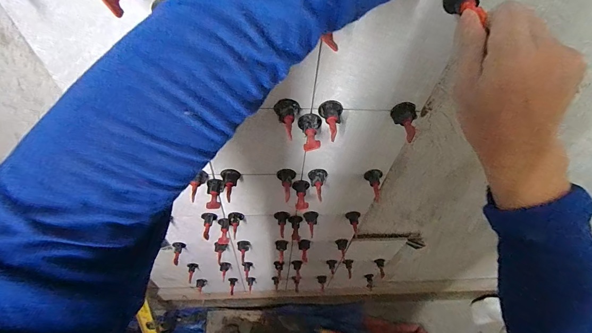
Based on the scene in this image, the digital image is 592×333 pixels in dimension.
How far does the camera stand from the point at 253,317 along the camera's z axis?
4.459ft

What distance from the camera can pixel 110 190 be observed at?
14.8 centimetres

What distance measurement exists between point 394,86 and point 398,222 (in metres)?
0.456

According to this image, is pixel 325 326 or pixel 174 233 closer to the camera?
pixel 174 233

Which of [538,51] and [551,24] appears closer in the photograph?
[538,51]

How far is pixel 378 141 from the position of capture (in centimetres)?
45.8

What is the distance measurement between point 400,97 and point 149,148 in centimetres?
32.7

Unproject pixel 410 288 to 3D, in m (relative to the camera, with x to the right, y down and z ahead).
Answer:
(0.459, 0.486, 1.207)

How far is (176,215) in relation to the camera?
37.78 inches

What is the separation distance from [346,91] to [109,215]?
298mm

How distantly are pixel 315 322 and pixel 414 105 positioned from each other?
1284 millimetres

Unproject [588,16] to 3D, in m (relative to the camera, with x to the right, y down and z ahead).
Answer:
(0.318, -0.164, 0.329)

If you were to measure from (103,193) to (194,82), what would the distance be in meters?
0.070

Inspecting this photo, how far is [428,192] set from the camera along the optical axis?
637 millimetres

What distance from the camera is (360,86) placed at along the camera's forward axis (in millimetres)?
371

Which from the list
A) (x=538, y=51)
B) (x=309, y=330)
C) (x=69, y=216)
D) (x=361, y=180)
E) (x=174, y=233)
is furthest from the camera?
(x=309, y=330)

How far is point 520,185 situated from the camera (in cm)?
24.0

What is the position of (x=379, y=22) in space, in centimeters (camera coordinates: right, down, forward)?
(8.5, -14.5, 30.4)

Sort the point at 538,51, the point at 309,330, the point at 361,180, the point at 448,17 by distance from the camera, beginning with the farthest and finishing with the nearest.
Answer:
the point at 309,330 > the point at 361,180 > the point at 448,17 > the point at 538,51

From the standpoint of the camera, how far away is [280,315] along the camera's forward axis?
1.377m

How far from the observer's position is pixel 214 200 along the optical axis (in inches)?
19.67

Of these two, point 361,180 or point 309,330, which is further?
point 309,330

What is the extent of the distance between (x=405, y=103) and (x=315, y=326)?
129.5cm
